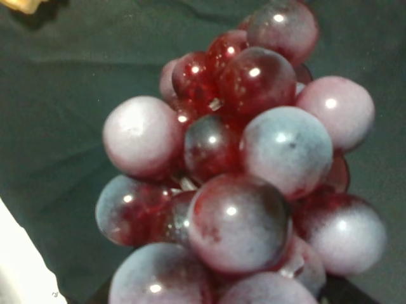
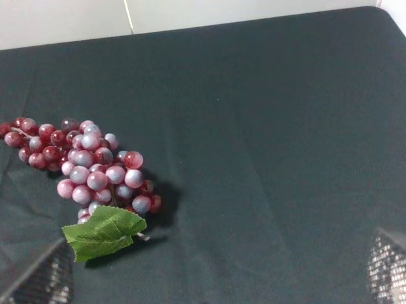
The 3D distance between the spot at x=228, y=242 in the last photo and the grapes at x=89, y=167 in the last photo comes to 163 millimetres.
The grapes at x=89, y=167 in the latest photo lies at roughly 405 millimetres from the camera.
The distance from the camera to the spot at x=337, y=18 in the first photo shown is 349 millimetres.
